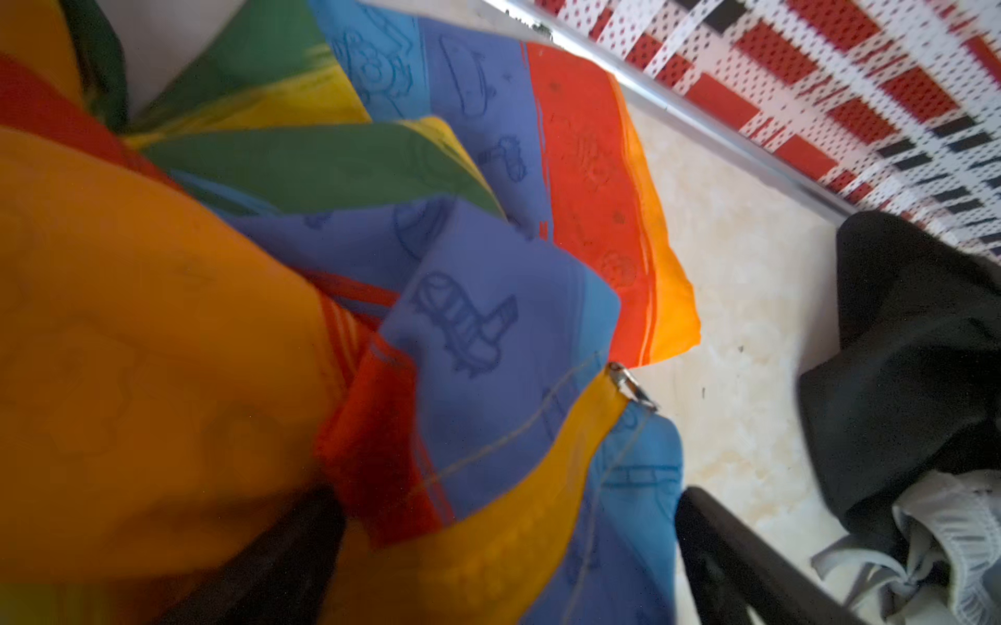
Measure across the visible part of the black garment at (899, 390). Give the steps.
Real size ≈ 23.3 cm
Edges: (899, 219), (899, 547)
Size in pixels = 547 − 219 = 328 px
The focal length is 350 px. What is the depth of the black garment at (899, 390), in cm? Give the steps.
Depth = focal length × real size / size in pixels = 350 × 23.3 / 328 = 24.9 cm
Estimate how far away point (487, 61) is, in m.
0.176
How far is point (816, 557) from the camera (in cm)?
23.9
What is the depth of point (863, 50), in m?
0.242
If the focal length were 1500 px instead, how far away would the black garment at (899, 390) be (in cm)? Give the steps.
Depth = focal length × real size / size in pixels = 1500 × 23.3 / 328 = 106.6 cm
